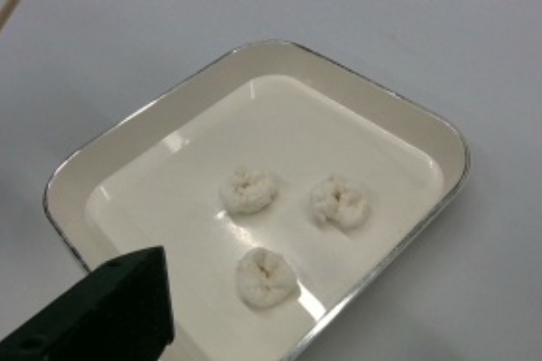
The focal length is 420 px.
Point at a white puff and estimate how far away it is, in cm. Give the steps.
Position in the image: (265, 275)
Opposite edges: (251, 252), (276, 302)
Apparent span = √((276 − 251)² + (302 − 252)²) = 56 px
Physical span ≈ 2.2 cm
Distance = focal length × physical span ÷ apparent span = 420 × 2.2 ÷ 56 = 16.5 cm
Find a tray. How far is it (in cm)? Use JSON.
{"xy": [276, 112], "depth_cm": 22.4}
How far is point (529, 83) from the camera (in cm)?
22.0
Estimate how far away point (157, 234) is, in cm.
18.7
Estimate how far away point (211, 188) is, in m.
0.20
